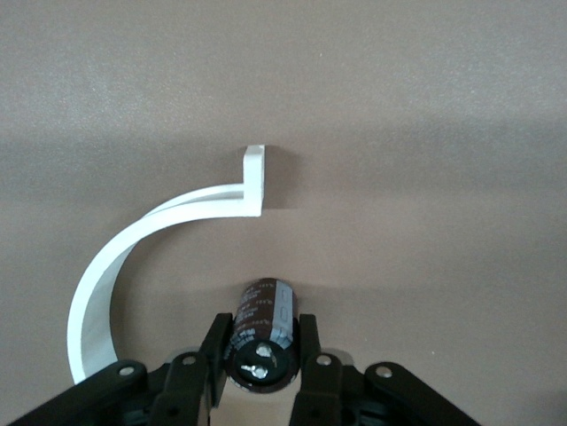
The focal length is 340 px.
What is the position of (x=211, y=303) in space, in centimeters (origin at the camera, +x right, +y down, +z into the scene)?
(-3.8, 4.4, 17.3)

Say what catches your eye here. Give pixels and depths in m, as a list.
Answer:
- white curved clip [111, 252]: 0.141 m
- capacitor [262, 326]: 0.130 m

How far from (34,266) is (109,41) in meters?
0.116

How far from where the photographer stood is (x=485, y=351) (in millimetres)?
175

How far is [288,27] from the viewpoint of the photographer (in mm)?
141

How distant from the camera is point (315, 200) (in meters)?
0.158

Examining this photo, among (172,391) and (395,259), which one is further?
(395,259)

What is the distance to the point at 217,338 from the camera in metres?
0.137

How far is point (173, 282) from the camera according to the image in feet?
0.561

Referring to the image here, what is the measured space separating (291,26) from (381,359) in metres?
0.165

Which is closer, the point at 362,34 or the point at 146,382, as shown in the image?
the point at 146,382

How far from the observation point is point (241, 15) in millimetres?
140

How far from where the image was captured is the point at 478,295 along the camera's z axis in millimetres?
168

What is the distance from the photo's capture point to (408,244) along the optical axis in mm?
162

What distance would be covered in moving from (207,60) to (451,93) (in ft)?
0.342

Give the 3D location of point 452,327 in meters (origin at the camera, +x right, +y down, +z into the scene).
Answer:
(0.084, 0.056, 0.173)

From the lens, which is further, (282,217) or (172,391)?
(282,217)

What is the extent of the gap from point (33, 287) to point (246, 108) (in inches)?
5.61
